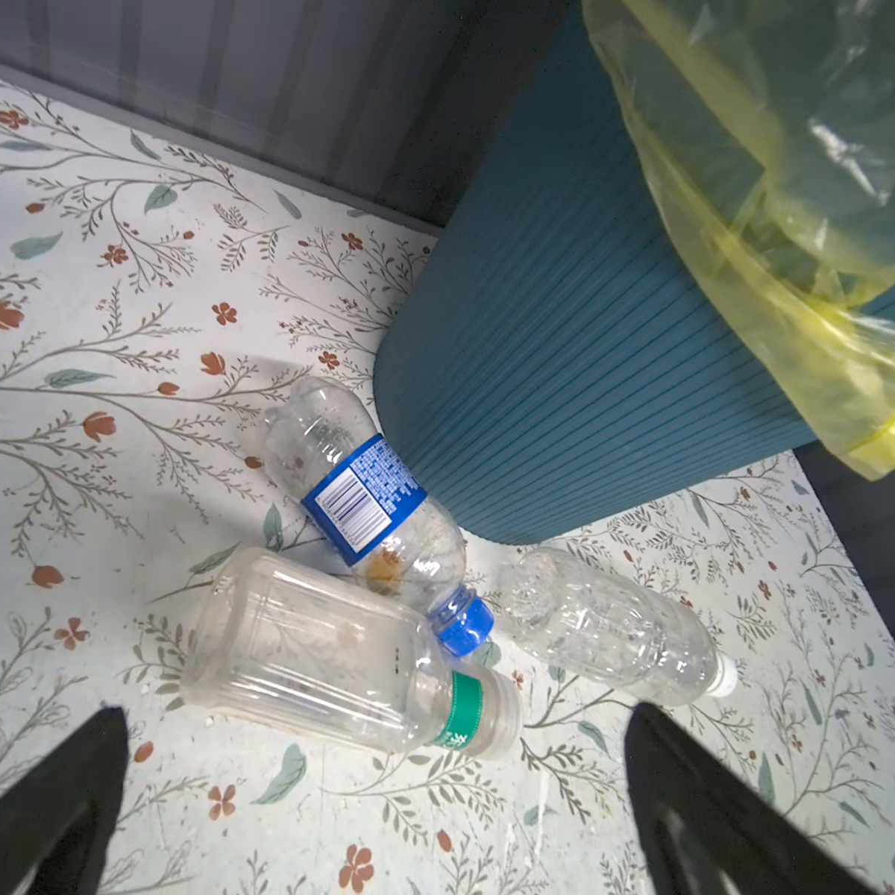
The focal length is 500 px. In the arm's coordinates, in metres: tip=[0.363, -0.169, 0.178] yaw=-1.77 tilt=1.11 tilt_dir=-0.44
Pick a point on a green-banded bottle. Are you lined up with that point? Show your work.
Green-banded bottle: at (323, 659)
Spot straight below the gripper: (206, 777)
Offset right in the picture ≈ 0.028 m
Offset up in the picture ≈ 0.035 m
Picture right, in the arm's axes = (cos(yaw), sin(yaw)) = (cos(-1.77), sin(-1.77)) = (-0.198, -0.980)
Picture up, in the arm's axes = (-sin(yaw), cos(yaw)) = (0.980, -0.198)
Move = offset right × picture right + offset up × picture up = 0.028 × (-0.198, -0.980) + 0.035 × (0.980, -0.198) = (0.029, -0.034) m
Target = tip + move = (0.363, -0.169) + (0.029, -0.034) = (0.392, -0.203) m
Distance to move = √(0.029² + (-0.034)²) = 0.045 m
Lined up (within 0.02 m)? 0.045 ≥ 0.02, so no
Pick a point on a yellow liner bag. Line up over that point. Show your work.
Yellow liner bag: at (821, 194)
Spot straight below the gripper: (206, 777)
Offset right in the picture ≈ 0.078 m
Offset up in the picture ≈ 0.102 m
Picture right, in the arm's axes = (cos(yaw), sin(yaw)) = (cos(-1.77), sin(-1.77)) = (-0.198, -0.980)
Picture up, in the arm's axes = (-sin(yaw), cos(yaw)) = (0.980, -0.198)
Move = offset right × picture right + offset up × picture up = 0.078 × (-0.198, -0.980) + 0.102 × (0.980, -0.198) = (0.085, -0.097) m
Target = tip + move = (0.363, -0.169) + (0.085, -0.097) = (0.448, -0.266) m
Distance to move = √(0.085² + (-0.097)²) = 0.129 m
Lined up before the move (within 0.02 m)? 0.129 ≥ 0.02, so no
